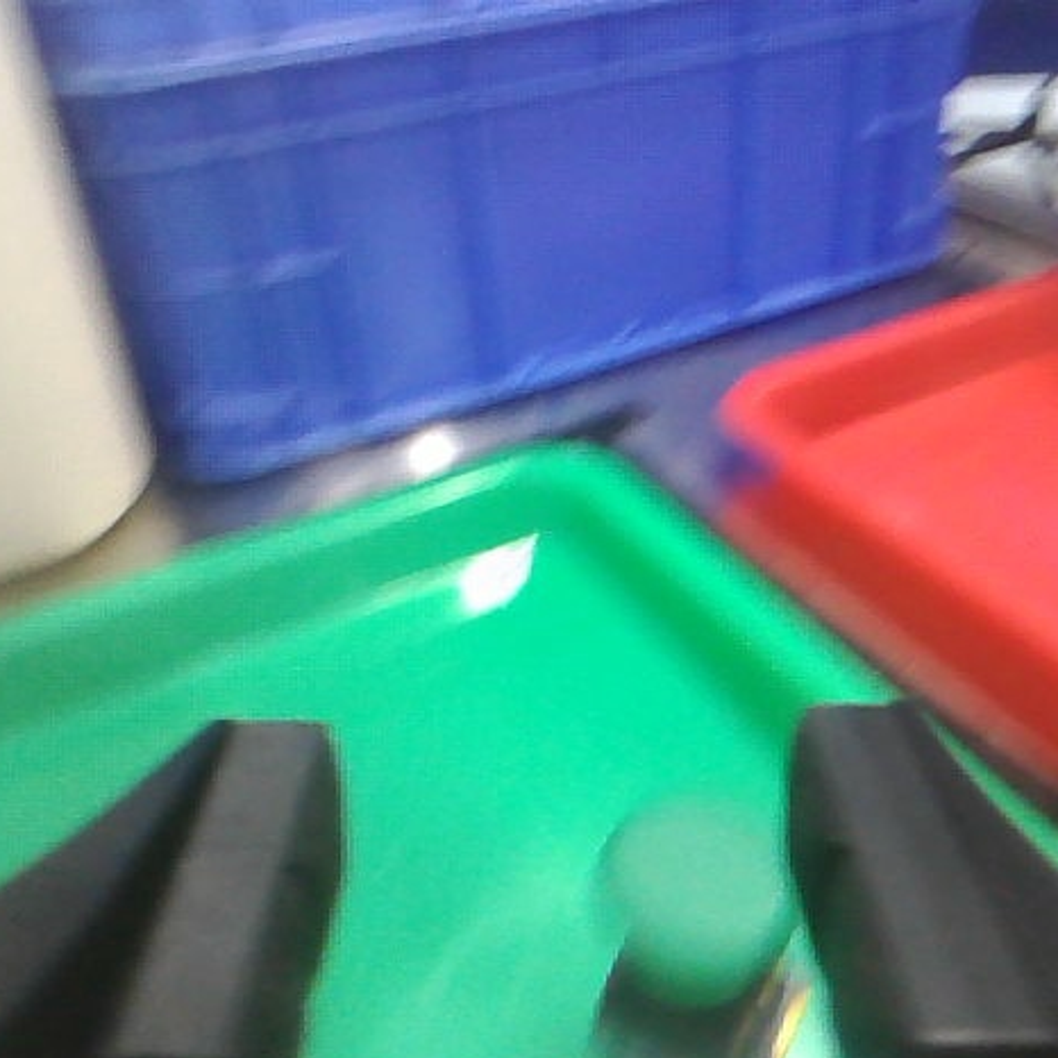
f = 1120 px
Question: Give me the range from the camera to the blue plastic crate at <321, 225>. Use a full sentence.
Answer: The distance from the camera to the blue plastic crate at <321, 225> is 43.1 cm.

